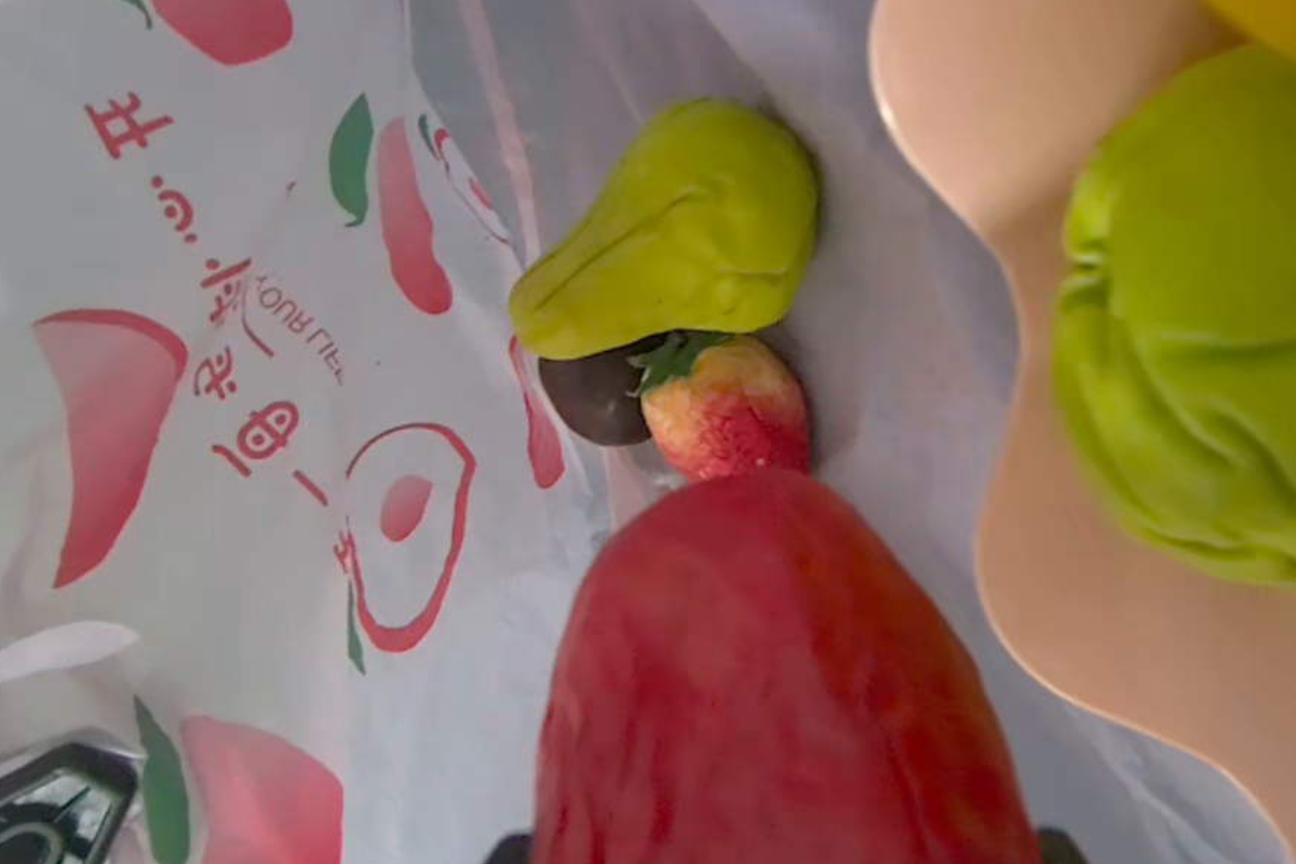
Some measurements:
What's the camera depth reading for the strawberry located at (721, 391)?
Approximately 31.6 cm.
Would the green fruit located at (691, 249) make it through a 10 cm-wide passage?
Yes.
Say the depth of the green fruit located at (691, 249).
Approximately 27.2 cm.
